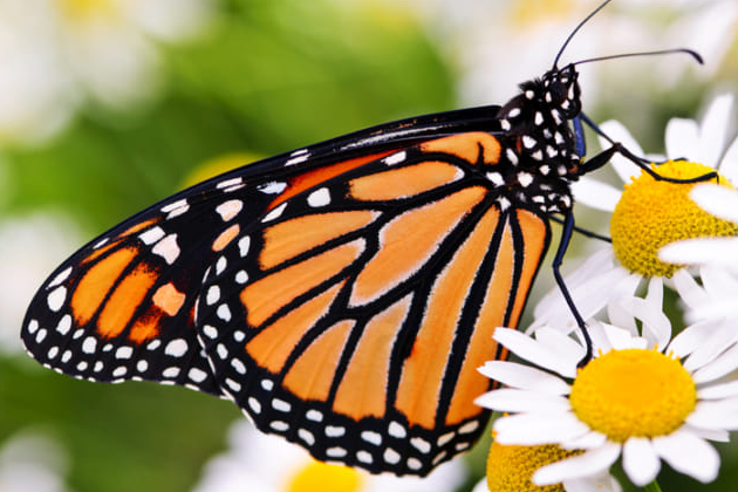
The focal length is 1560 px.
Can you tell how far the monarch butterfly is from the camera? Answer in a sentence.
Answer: The camera sees the monarch butterfly at a depth of 17.2 centimetres.
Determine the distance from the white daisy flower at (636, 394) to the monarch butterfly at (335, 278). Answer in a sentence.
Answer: The straight-line distance between the white daisy flower at (636, 394) and the monarch butterfly at (335, 278) is 5.5 centimetres.
